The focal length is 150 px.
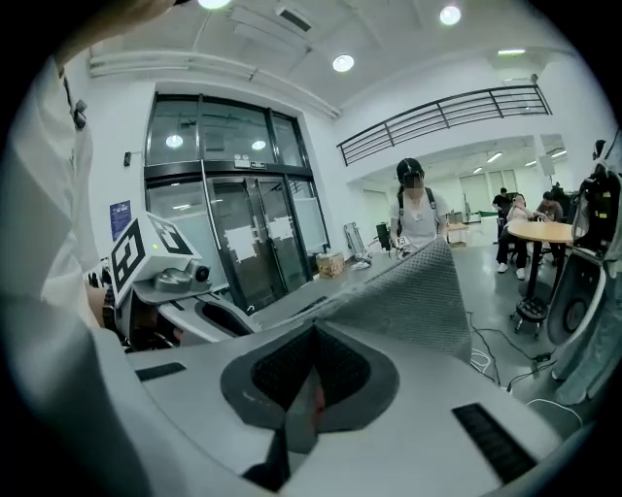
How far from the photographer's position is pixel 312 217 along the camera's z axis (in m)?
3.594

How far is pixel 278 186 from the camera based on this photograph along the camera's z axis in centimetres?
290.8

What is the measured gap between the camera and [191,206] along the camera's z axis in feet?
6.048

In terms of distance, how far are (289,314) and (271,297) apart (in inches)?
26.50

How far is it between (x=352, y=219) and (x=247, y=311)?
3.613 m

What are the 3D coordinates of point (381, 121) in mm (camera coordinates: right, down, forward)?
(1843, -3491, 3071)

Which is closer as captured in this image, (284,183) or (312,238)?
(284,183)

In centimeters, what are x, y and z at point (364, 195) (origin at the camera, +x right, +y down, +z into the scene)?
(186.5, -196.5, 506.8)

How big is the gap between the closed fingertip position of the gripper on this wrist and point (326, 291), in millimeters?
2680

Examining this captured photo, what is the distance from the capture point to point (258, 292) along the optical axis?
253.1cm

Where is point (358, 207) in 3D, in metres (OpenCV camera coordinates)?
(1.443, -1.372, 4.616)

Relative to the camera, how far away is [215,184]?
6.722 ft

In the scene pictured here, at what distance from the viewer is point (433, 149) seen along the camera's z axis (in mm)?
2518

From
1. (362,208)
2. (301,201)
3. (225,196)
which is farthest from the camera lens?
(362,208)

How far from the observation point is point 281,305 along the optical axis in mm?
2555

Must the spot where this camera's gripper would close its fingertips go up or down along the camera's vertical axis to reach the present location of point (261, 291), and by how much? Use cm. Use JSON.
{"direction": "down", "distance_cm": 74.1}

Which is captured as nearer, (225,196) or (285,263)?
(225,196)

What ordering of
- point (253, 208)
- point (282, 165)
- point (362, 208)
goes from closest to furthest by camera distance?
1. point (253, 208)
2. point (282, 165)
3. point (362, 208)

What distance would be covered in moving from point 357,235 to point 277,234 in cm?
239.4

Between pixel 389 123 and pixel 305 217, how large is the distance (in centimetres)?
350.7

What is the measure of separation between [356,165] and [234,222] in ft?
12.039

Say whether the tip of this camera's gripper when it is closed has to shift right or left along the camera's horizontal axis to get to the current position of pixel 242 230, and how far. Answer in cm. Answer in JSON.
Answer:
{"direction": "left", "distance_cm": 122.2}

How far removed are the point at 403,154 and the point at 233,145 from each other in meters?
3.956

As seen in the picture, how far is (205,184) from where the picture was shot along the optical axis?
1.887m

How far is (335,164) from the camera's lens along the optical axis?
12.775 feet

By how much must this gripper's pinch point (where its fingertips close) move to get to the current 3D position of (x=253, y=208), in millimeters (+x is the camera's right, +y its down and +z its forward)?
(-1103, -799, 2413)

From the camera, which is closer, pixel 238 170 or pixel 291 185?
pixel 238 170
